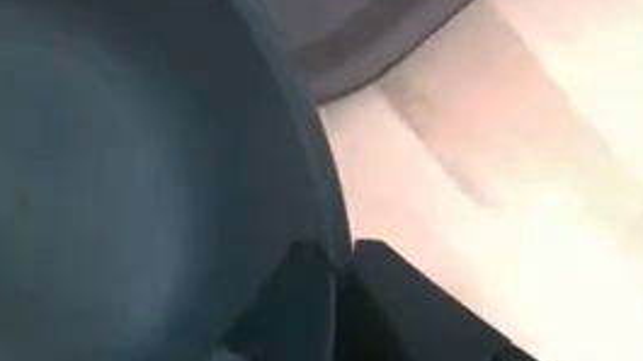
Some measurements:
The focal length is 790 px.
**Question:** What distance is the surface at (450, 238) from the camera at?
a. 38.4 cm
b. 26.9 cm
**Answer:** b. 26.9 cm

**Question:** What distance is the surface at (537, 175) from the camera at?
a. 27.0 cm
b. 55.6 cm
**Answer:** a. 27.0 cm

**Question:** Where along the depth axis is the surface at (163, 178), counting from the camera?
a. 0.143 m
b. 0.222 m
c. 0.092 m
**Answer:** a. 0.143 m

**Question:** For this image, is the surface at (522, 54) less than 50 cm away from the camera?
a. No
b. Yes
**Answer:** b. Yes

